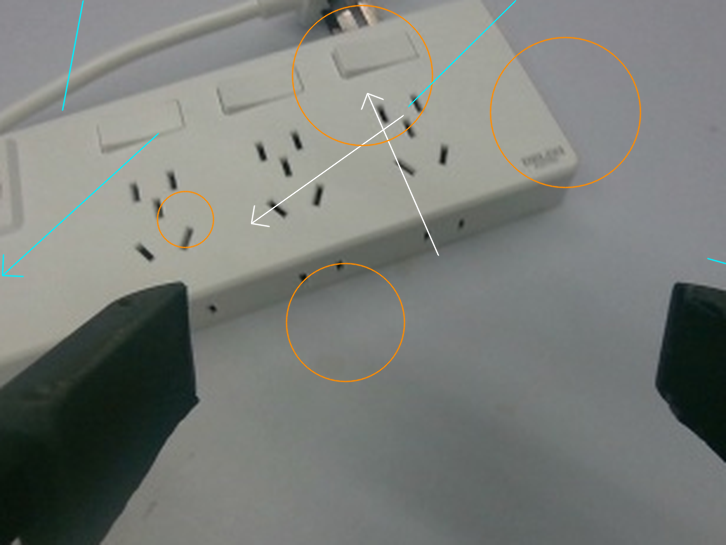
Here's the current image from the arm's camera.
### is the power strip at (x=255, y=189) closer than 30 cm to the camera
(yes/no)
Yes.

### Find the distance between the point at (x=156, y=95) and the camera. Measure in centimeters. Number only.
18.7

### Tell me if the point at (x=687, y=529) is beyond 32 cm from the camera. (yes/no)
No.

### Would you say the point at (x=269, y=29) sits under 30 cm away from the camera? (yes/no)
Yes.

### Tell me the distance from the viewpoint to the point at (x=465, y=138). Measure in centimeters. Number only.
17.2

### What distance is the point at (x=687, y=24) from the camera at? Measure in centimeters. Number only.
21.8

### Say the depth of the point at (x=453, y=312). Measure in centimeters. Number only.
17.5

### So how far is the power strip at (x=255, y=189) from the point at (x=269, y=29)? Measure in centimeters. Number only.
10.4

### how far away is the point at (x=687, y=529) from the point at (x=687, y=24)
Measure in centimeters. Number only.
20.2

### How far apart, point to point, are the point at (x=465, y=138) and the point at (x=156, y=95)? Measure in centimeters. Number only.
11.2

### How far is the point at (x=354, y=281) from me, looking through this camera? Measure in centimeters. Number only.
18.1

